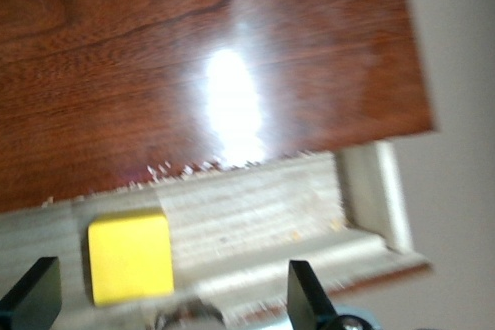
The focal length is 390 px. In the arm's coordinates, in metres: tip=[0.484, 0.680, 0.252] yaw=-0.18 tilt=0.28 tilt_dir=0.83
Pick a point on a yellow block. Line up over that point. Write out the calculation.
Yellow block: at (131, 254)
Spot straight below the gripper: (165, 236)
Gap right in the image: about -0.021 m
Gap up in the image: about -0.011 m
Image right, in the arm's axes = (cos(yaw), sin(yaw)) = (cos(-0.18), sin(-0.18)) = (0.984, -0.179)
Image up, in the arm's axes = (-sin(yaw), cos(yaw)) = (0.179, 0.984)
Move = gap right * image right + gap up * image up = -0.021 * (0.984, -0.179) + (-0.011) * (0.179, 0.984) = (-0.023, -0.007) m
Goal = tip + move = (0.484, 0.680) + (-0.023, -0.007) = (0.461, 0.673) m
Length of the move = sqrt((-0.023)^2 + (-0.007)^2) = 0.024 m
Lined up before moving (within 0.02 m)? 0.024 >= 0.02, so no
